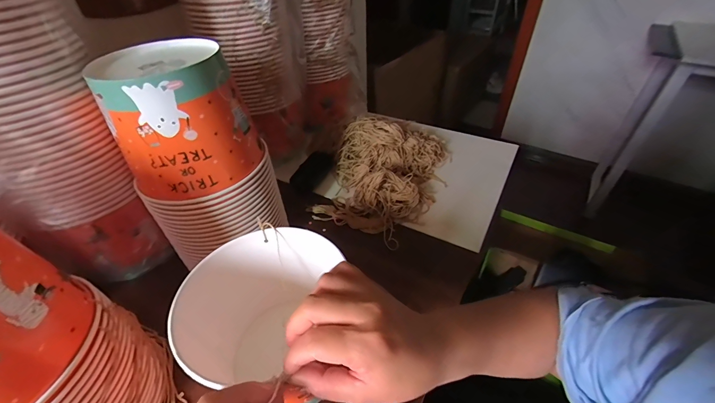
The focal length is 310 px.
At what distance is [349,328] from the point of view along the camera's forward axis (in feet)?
0.687

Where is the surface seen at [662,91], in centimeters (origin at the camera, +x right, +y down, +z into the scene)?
(142.8, -51.3, 146.8)

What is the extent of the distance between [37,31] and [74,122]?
0.277ft

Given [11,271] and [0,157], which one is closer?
[11,271]

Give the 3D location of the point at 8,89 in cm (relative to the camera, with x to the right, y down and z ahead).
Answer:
(-31.9, -10.3, 28.7)

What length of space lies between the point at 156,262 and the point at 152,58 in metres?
0.302

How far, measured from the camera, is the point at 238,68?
20.80 inches

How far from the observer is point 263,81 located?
548mm

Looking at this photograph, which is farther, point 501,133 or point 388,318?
point 501,133

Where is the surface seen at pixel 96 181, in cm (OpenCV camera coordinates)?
(-30.2, -2.4, 36.2)

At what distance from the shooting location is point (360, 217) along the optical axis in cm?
54.6

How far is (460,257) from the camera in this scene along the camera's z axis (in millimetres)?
486

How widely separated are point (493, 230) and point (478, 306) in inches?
22.18

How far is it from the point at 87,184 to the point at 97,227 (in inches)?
2.80

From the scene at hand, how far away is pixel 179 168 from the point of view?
33.6 centimetres

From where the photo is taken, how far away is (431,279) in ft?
1.530

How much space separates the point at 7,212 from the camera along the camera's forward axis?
34.2 centimetres

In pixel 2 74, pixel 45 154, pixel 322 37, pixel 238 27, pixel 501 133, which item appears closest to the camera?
pixel 2 74

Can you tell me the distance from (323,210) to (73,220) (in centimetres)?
33.5

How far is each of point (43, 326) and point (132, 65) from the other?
0.867 ft

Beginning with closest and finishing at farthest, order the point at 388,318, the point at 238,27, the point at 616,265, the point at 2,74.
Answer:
the point at 388,318 < the point at 2,74 < the point at 238,27 < the point at 616,265

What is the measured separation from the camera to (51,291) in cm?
25.0

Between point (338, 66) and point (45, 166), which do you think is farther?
point (338, 66)
